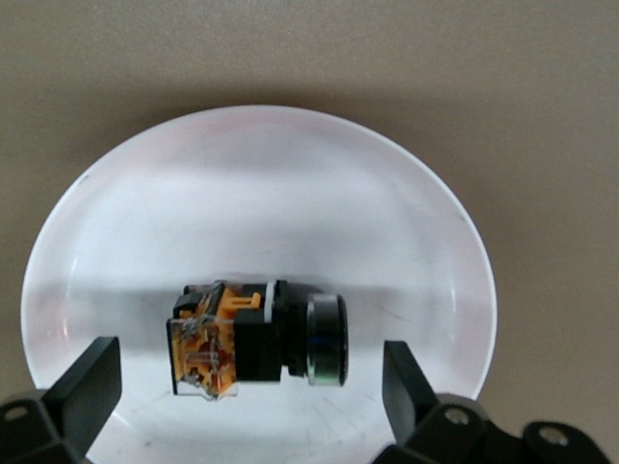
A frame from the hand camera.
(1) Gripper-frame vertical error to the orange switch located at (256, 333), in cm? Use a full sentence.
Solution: Looking through the wrist camera, the vertical separation between the gripper's forward line and the orange switch located at (256, 333) is 0.7 centimeters up.
